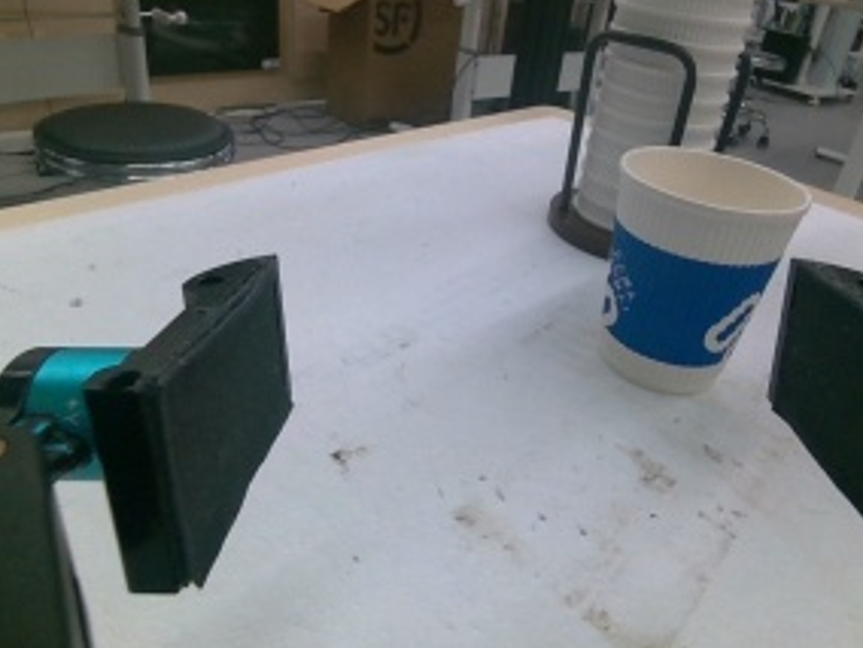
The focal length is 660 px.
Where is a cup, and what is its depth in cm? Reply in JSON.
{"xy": [709, 211], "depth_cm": 24.3}
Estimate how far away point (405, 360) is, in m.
0.292
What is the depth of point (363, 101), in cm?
268.9
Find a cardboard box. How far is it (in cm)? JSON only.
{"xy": [396, 19], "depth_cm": 259.7}
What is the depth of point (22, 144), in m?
2.146
